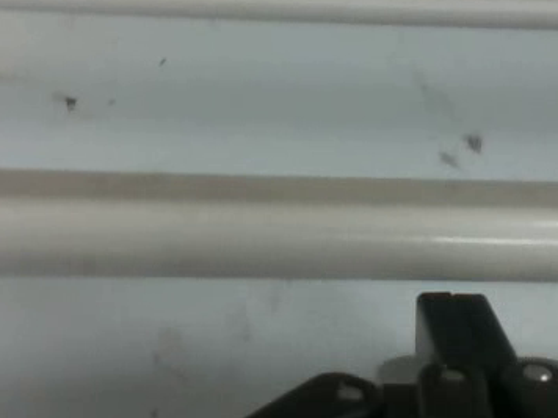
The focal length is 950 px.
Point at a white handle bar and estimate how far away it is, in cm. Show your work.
Location: (187, 238)
Edge pixels: (295, 277), (296, 178)
Span in pixels = √((296 - 295)² + (277 - 178)²) = 99 px
Real span ≈ 1.8 cm
Depth = focal length · real span / span in pixels = 950 · 1.8 / 99 = 17.3 cm
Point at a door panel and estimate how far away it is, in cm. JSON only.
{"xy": [265, 99], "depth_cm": 30.7}
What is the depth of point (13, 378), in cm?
26.3
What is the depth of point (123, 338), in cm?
26.8
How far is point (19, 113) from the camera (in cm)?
30.0
